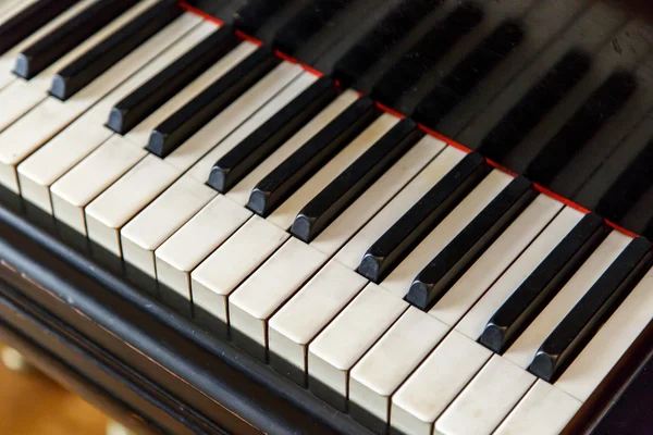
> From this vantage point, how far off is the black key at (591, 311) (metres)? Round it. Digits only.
0.68
